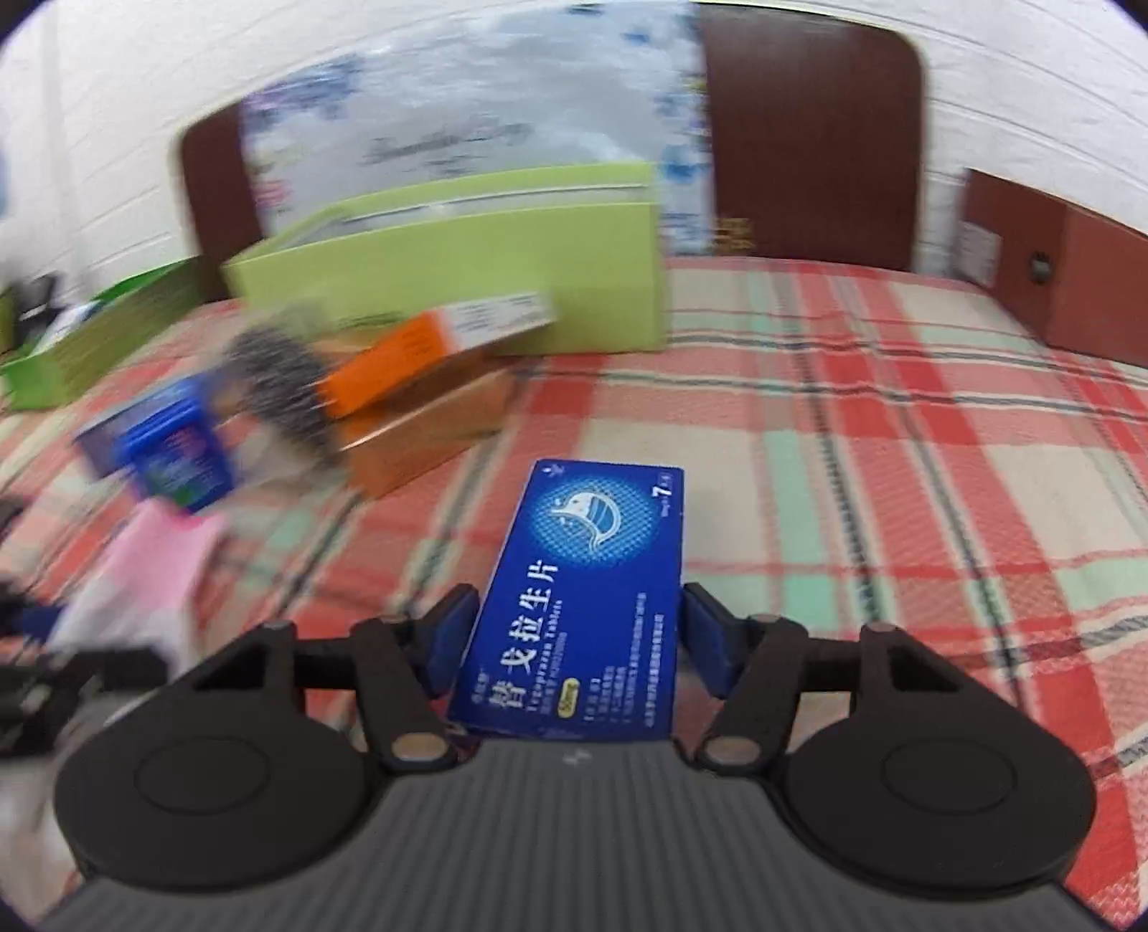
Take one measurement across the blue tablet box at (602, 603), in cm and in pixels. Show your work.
True size: about 4.6 cm
Edges: (487, 592), (681, 611)
Apparent size = sqrt((681 - 487)^2 + (611 - 592)^2) = 195 px
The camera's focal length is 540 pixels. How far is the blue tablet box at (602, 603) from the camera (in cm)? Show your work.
Distance from the camera = focal length * true size / apparent size = 540 * 4.6 / 195 = 12.7 cm
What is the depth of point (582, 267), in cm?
26.3
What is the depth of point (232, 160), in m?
0.451
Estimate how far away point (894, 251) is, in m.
0.395
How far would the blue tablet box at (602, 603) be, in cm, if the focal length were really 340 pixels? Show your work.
Distance from the camera = focal length * true size / apparent size = 340 * 4.6 / 195 = 8.0 cm
